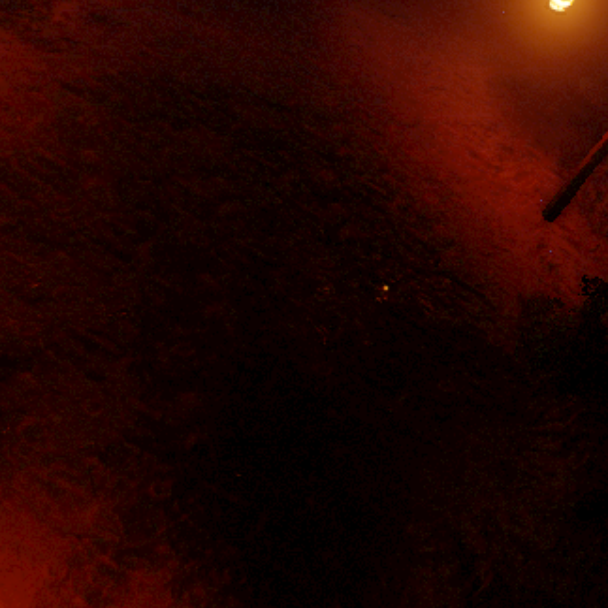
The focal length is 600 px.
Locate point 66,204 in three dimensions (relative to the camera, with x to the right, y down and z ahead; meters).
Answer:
(-2.43, -0.99, 6.72)

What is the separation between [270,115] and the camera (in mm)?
8212

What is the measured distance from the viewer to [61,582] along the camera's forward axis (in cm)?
469

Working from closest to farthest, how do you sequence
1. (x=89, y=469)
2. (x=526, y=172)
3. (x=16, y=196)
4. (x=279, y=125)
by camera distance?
1. (x=89, y=469)
2. (x=16, y=196)
3. (x=279, y=125)
4. (x=526, y=172)

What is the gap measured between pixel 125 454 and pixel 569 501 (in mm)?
4506

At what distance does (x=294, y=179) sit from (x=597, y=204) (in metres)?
4.64

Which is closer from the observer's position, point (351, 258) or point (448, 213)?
point (351, 258)

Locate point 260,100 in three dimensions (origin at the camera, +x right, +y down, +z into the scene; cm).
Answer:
(-51, -259, 833)

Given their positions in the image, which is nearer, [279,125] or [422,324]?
[422,324]

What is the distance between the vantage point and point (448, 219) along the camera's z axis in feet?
26.0

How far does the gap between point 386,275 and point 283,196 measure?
1566 mm

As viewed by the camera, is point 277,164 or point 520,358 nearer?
point 520,358

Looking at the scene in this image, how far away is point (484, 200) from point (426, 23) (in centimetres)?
376

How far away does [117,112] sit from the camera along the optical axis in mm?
7616

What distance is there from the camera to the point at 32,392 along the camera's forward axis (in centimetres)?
551

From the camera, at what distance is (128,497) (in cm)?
516

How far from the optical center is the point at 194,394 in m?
5.81

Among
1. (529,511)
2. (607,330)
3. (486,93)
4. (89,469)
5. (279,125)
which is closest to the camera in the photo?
(89,469)

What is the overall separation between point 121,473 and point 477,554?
338 cm

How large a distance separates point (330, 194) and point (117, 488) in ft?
14.1

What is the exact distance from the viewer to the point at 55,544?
4.84 meters

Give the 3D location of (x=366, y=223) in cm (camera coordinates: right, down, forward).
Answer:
(80, -96, 756)

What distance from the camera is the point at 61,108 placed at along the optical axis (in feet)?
24.4
